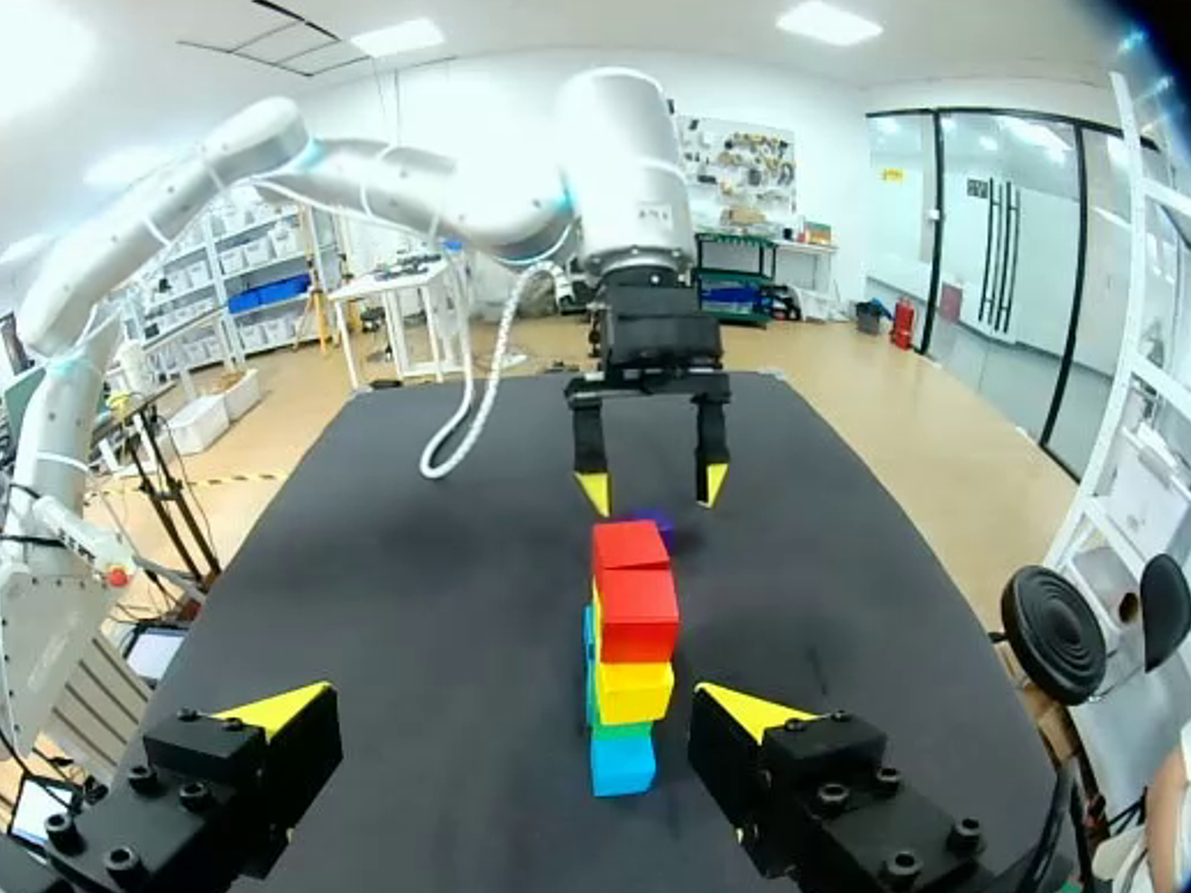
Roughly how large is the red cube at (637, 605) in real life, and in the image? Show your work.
True size ~ 4.0 cm
Endpoints: (637, 568), (637, 663)
Apparent size = 663 - 568 = 95 px
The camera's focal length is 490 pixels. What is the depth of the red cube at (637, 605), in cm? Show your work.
Depth = focal length * true size / apparent size = 490 * 4.0 / 95 = 20.6 cm
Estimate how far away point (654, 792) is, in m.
0.232
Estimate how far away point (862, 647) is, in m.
0.285
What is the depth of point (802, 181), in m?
3.166
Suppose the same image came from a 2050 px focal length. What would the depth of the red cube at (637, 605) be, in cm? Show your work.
Depth = focal length * true size / apparent size = 2050 * 4.0 / 95 = 86.3 cm
